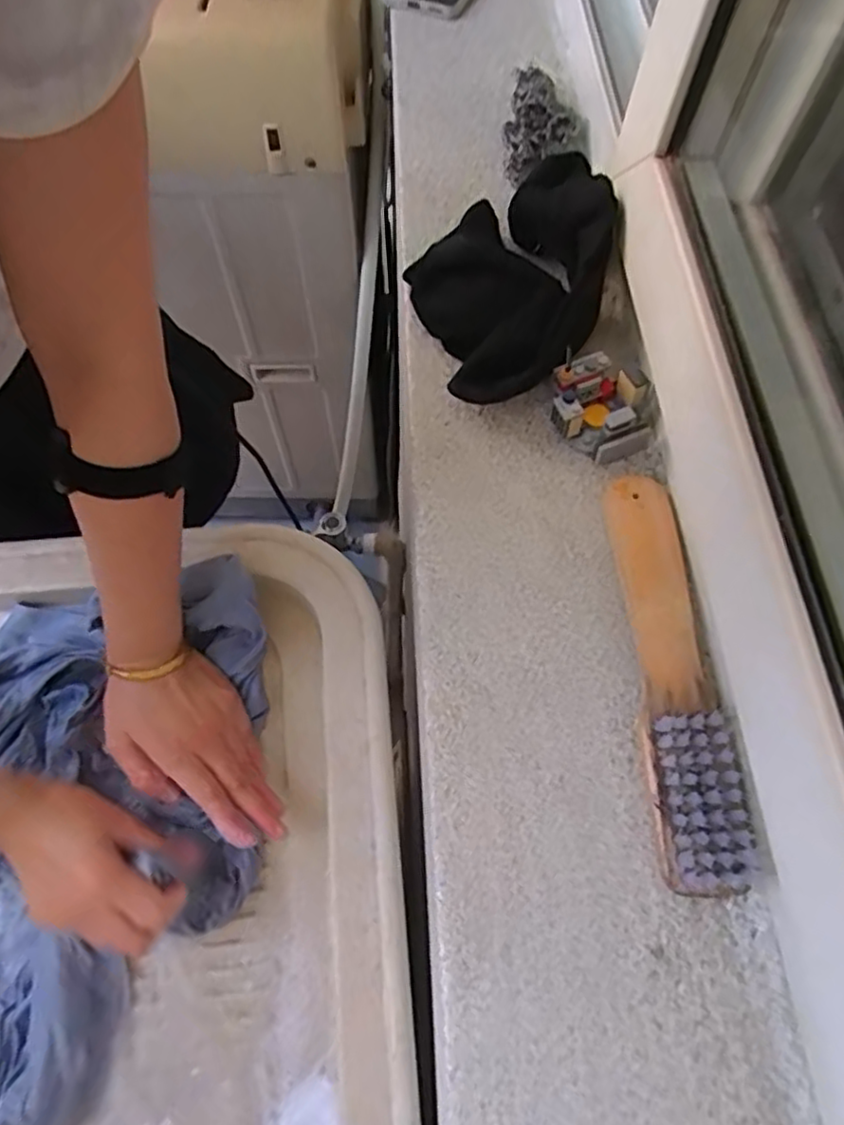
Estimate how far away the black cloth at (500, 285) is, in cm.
42.3
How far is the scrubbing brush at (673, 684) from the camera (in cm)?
33.2
